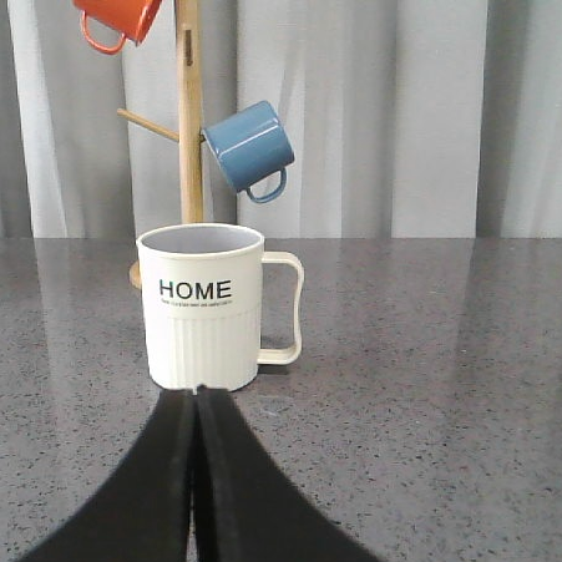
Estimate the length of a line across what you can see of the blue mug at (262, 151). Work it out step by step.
Physical span: about 6.5 cm
Endpoints: (223, 171), (286, 140)
Span in pixels = sqrt((286 - 223)^2 + (171 - 140)^2) = 70 px
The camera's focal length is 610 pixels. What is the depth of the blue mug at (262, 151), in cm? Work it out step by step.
Depth = focal length * physical span / span in pixels = 610 * 6.5 / 70 = 56.6 cm
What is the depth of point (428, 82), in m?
0.656
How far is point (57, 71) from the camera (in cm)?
72.6
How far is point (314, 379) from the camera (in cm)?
40.5
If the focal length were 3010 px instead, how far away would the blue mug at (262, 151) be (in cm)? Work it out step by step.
Depth = focal length * physical span / span in pixels = 3010 * 6.5 / 70 = 279.5 cm
